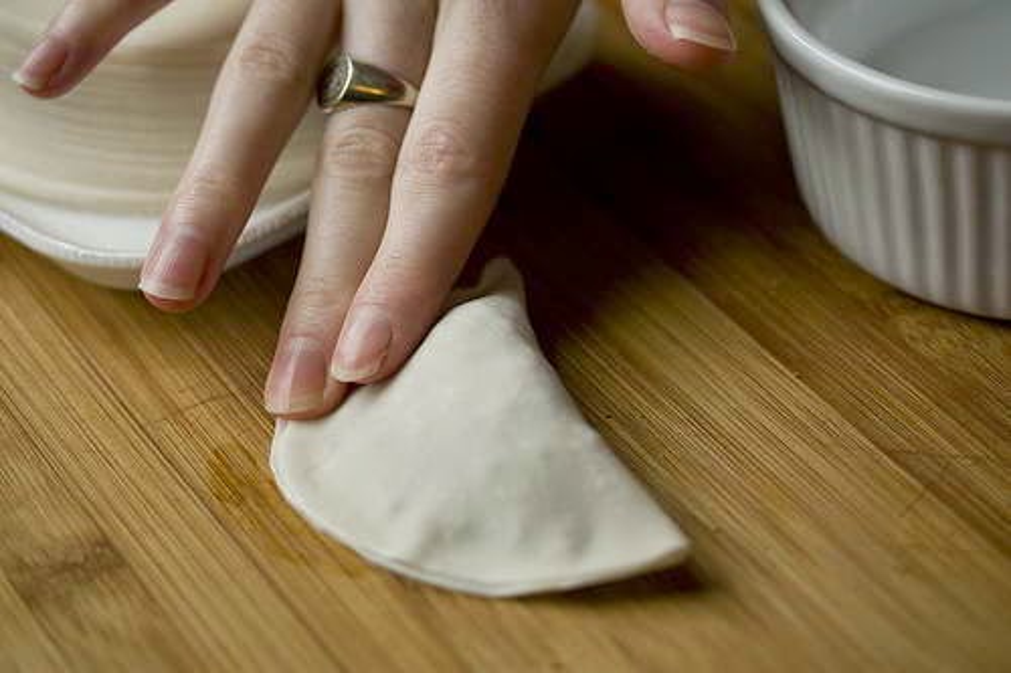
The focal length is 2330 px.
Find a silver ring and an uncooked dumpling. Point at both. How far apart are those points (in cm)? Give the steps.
Silver ring: at (360, 85), depth ≈ 47.3 cm
Uncooked dumpling: at (474, 467), depth ≈ 41.0 cm
Offset across the image ≈ 7.8 cm
Depth offset = 47.3 - 41.0 = 6.3 cm
Straight-line distance = √(offset across the image² + depth offset²) = √(7.8² + 6.3²) = 10.0 cm
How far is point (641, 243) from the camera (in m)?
0.484
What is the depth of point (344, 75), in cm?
47.4
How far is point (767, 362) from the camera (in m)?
0.452
